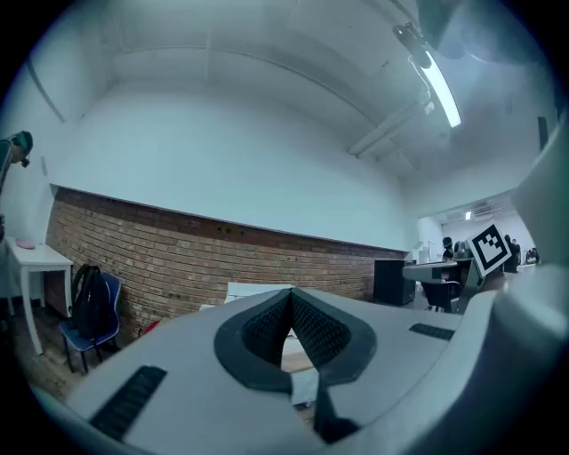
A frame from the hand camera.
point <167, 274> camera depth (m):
0.82
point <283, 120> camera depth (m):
1.42
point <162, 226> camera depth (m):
0.87
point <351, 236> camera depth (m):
1.51
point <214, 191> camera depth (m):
0.97
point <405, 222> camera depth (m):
2.40
